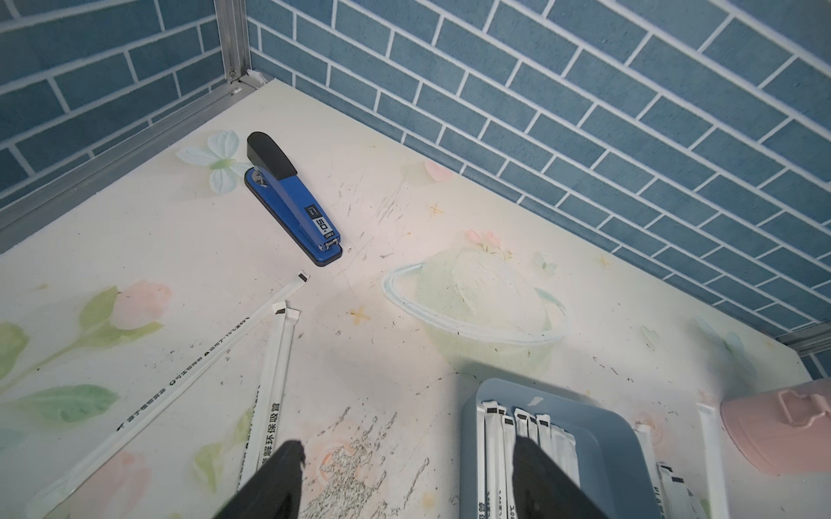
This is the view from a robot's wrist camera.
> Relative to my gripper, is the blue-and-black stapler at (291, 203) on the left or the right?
left
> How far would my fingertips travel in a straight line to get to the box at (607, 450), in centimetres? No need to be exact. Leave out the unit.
33
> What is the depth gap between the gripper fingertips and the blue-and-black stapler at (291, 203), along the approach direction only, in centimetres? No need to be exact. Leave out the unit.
25
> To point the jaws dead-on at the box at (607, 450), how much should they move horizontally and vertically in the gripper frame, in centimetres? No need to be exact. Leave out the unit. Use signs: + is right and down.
[22, 21]
